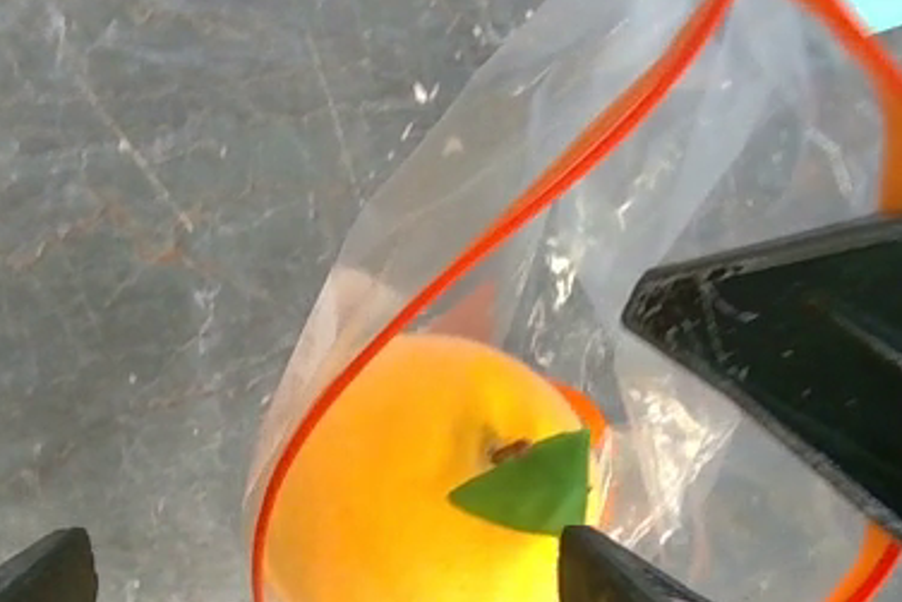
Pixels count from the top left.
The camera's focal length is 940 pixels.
For the fingertips to be even with the orange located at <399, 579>, the arm must advance 0.017 metres.
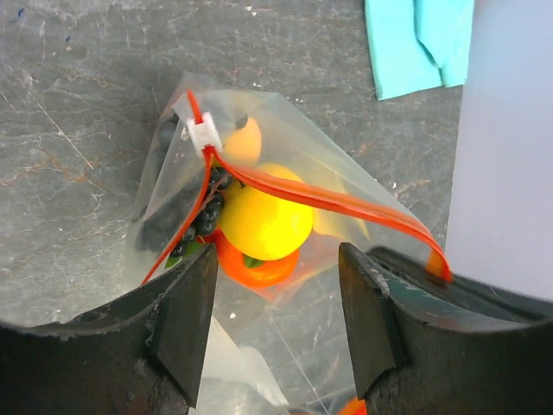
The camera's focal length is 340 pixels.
For the fingertips to be even with the lemon located at <265, 226>, the arm must advance 0.070 metres.
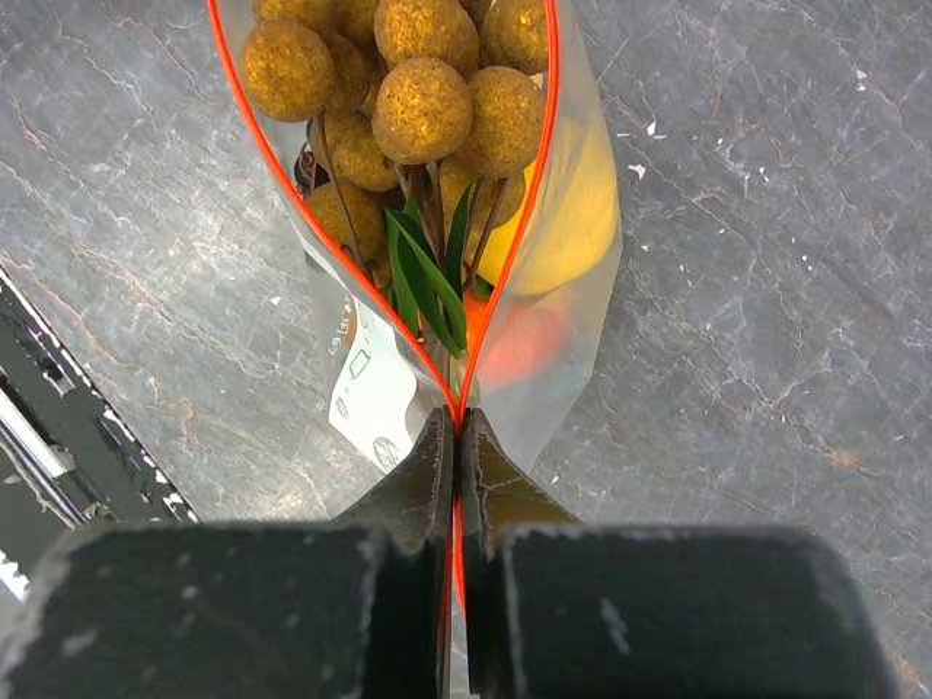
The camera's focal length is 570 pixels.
For the fingertips to be even with the yellow fruit located at <289, 72>, the arm must advance 0.045 metres.
